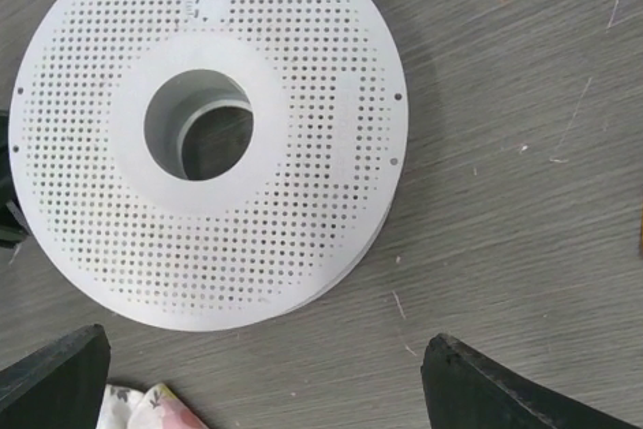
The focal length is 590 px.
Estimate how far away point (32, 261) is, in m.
0.463
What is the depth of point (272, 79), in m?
0.276
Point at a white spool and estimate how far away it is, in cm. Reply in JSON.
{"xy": [198, 25], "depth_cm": 28.3}
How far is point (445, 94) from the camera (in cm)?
32.2
